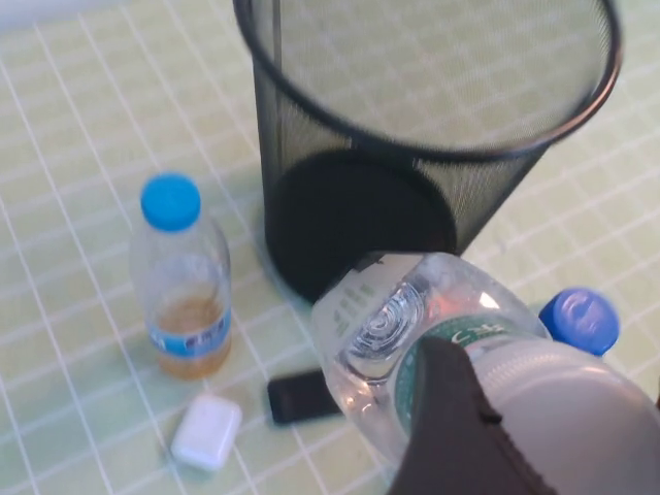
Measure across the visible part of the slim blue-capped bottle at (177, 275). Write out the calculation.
True span ≈ 6.2 cm
Opposite edges: (132, 278), (230, 273)
Span in pixels = √((230 - 132)² + (278 - 273)²) = 98 px
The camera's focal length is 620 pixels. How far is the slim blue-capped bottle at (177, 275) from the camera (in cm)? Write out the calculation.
Depth = focal length × true span / span in pixels = 620 × 6.2 / 98 = 39.2 cm
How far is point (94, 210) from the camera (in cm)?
59.5
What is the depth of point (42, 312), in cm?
54.1
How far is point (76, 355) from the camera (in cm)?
52.6
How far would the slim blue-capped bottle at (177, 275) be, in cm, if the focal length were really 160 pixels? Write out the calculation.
Depth = focal length × true span / span in pixels = 160 × 6.2 / 98 = 10.1 cm
